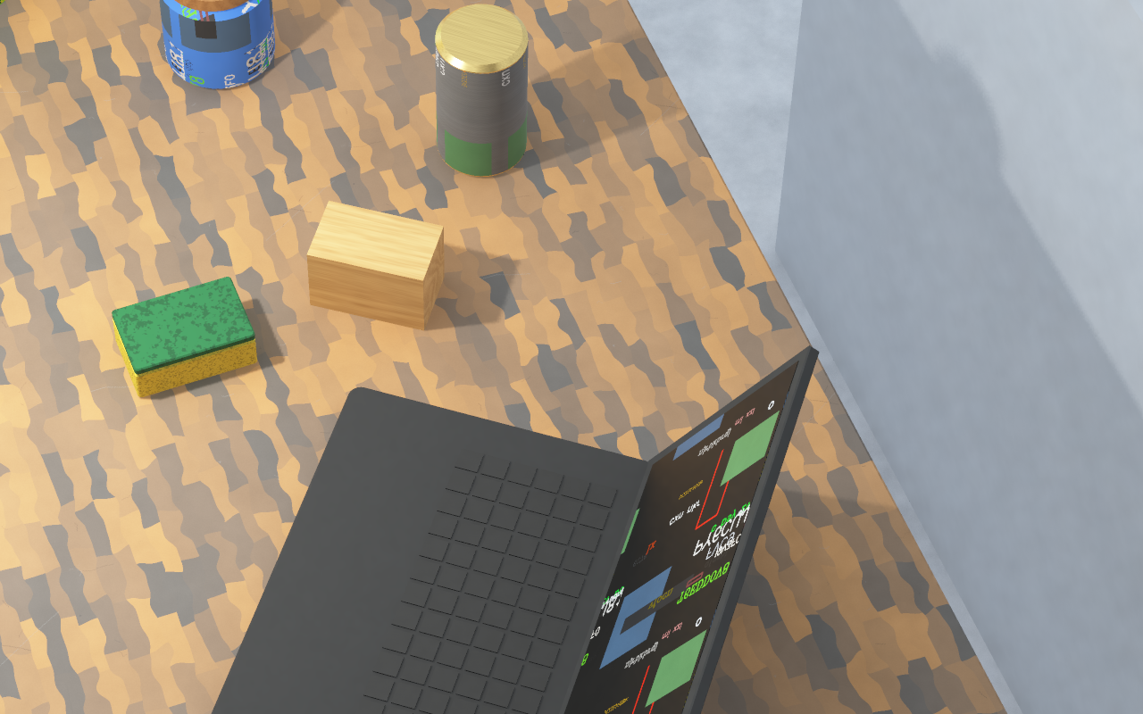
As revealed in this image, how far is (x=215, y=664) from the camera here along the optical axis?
7.275 ft

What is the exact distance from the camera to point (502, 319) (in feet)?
7.852

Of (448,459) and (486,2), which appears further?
(486,2)

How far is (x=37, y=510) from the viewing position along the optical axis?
2.288 m

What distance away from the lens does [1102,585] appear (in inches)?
111.05

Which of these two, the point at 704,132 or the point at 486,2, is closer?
the point at 486,2

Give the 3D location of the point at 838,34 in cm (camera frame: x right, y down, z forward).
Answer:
(24.2, -29.3, 305.8)

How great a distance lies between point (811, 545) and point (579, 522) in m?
0.157

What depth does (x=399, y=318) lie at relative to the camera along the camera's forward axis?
238.2 cm

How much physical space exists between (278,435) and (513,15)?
1.137 feet

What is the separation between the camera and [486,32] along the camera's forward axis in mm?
2393

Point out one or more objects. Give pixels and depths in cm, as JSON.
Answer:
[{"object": "can", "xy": [481, 89], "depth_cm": 239.0}, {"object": "laptop", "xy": [513, 565], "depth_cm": 225.3}]

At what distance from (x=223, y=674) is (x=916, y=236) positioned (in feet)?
3.325

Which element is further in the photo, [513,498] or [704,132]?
[704,132]

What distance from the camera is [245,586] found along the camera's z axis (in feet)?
7.395

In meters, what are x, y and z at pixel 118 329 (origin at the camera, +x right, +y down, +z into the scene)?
(-0.314, -0.019, 2.340)

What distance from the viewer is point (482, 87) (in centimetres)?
238.8

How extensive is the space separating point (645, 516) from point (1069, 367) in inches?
24.62
